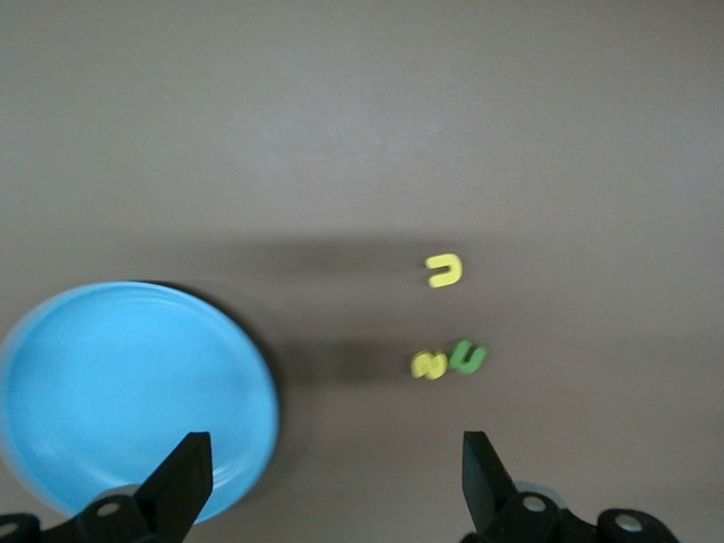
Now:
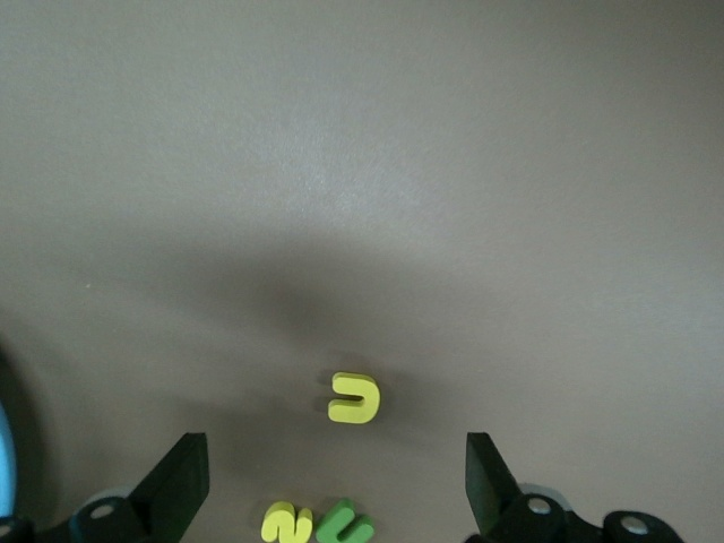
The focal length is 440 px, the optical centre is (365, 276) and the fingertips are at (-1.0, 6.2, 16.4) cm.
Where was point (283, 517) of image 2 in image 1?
[426, 357]
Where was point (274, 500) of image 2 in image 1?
[414, 352]
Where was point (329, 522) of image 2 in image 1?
[456, 351]
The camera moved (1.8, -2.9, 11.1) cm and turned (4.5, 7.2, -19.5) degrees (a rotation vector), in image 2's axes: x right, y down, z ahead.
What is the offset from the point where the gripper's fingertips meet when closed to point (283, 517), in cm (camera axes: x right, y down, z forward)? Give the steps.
Match in image 1: (426, 357)
Lens distortion: small
Corrected for the turn = (426, 357) rotated by (-4.5, -7.2, 19.5) degrees = (335, 399)
Disparity in y = 399 - 517 = -118 px
Pixels from centre = 399 - 276 = 123 px
Depth = (focal length * move down - pixels from centre * move ahead) / disparity = (440 * (-2.9) - 123 * 11.1) / (-118) = (-1276 - 1365.3) / (-118) = -2641.3 / (-118) = 22.4 cm
Right of the camera ~ -4.2 cm
Down from the camera ~ 12.4 cm
From the fingertips = (right, down, depth) - fingertips = (-4.2, 12.4, 22.4) - (-1.0, 6.2, 16.4) = (-3.2, 6.2, 6.0) cm
Between the fingers? no
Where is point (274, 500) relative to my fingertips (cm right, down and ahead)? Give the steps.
Match in image 1: (414, 352)
Lens distortion: small
Corrected for the turn = (414, 352) rotated by (-4.5, -7.2, 19.5) degrees = (325, 390)
Disparity in y = 390 - 500 = -110 px
Pixels from centre = 390 - 276 = 114 px
Depth = (focal length * move down - pixels from centre * move ahead) / disparity = (440 * (-2.9) - 114 * 11.1) / (-110) = (-1276 - 1265.4) / (-110) = -2541.4 / (-110) = 23.1 cm
Right of the camera = (x - centre x) * depth / focal length = (274 - 365) * 23.1 / 440 = -4.8 cm
Down from the camera = (y - centre y) * depth / focal length = (500 - 276) * 23.1 / 440 = 11.8 cm
From the fingertips = (right, down, depth) - fingertips = (-4.8, 11.8, 23.1) - (-1.0, 6.2, 16.4) = (-3.8, 5.6, 6.7) cm
Between the fingers? no
